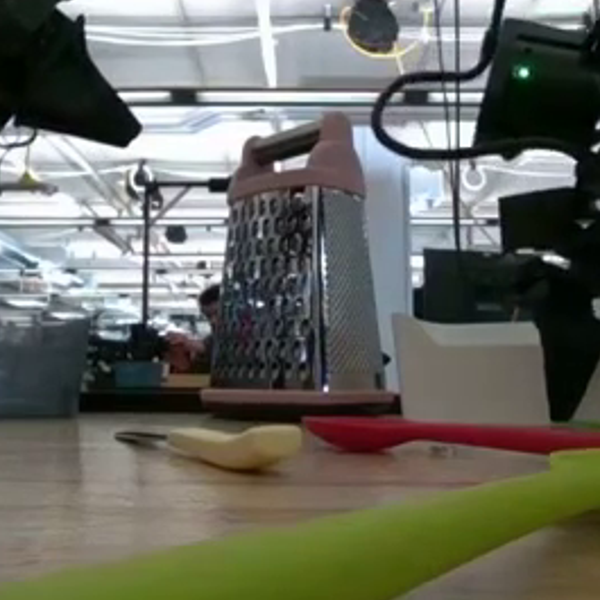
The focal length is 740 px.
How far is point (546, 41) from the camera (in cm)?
42.8
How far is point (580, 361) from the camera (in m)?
0.44
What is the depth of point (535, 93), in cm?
40.8
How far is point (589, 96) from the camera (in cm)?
40.2
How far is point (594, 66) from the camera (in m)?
0.41
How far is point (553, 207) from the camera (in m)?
0.36
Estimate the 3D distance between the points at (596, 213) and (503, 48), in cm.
12.3
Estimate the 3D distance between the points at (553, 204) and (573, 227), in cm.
1.5
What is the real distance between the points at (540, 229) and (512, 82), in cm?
9.5
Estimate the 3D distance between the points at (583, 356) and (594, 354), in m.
0.009
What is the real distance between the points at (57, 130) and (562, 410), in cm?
37.0
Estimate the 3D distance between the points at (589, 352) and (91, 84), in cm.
34.9
